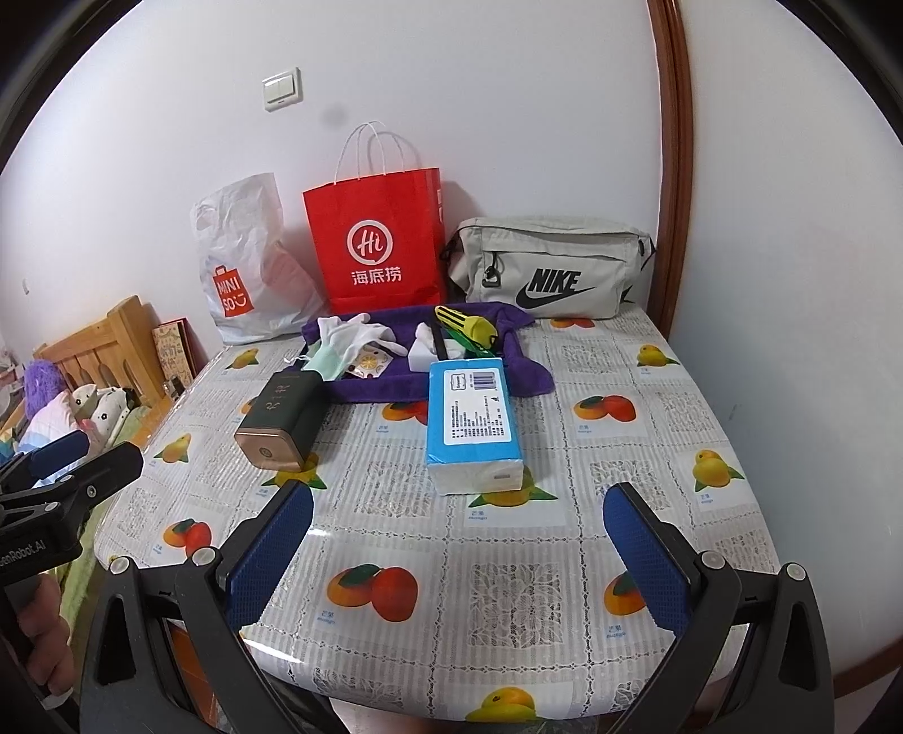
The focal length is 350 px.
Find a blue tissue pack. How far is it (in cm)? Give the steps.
Location: (474, 454)
Endpoints: (427, 428), (514, 424)
Apparent span = √((514 − 427)² + (428 − 424)²) = 87 px
Physical span ≈ 8.5 cm
Distance = focal length × physical span / apparent span = 350 × 8.5 / 87 = 34.2 cm
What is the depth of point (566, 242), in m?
0.556
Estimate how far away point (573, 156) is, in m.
0.560
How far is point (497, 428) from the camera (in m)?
0.335
